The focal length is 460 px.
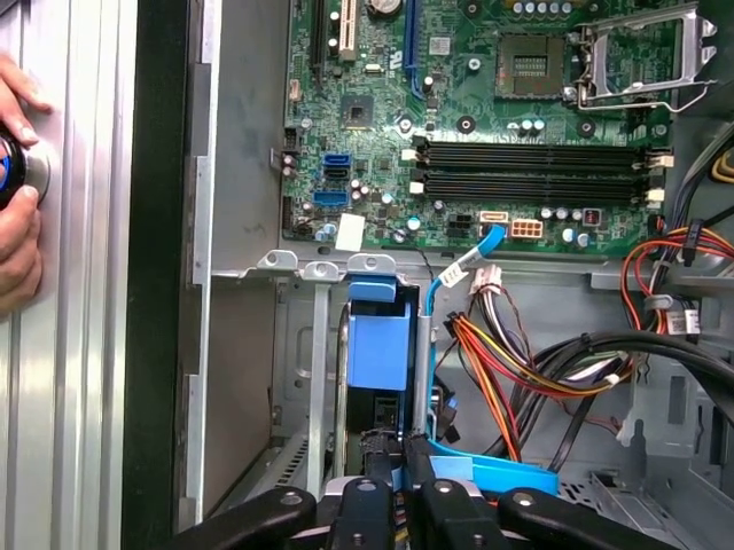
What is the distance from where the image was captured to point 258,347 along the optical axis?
293 mm

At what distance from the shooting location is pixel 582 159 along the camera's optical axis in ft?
0.931

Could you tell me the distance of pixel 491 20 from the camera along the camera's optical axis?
0.294 meters

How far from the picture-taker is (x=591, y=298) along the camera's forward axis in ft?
0.989

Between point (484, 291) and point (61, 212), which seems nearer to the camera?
point (484, 291)

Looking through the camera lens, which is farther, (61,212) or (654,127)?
(61,212)

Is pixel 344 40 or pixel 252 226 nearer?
pixel 252 226

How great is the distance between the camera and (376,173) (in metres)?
0.304

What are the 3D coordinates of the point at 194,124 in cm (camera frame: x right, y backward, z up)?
(-6.0, -15.7, 5.5)

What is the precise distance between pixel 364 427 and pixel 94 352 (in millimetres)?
277

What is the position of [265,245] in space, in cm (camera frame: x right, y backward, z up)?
(-6.4, -28.8, 2.2)

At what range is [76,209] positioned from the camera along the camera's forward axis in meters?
0.349

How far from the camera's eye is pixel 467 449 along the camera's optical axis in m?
0.315

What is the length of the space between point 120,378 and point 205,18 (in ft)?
0.944

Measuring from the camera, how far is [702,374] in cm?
20.9

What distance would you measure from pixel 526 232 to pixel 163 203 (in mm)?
218

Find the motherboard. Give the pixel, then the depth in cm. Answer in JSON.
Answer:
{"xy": [482, 127], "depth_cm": 29.6}

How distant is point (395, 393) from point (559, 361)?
12.9 cm
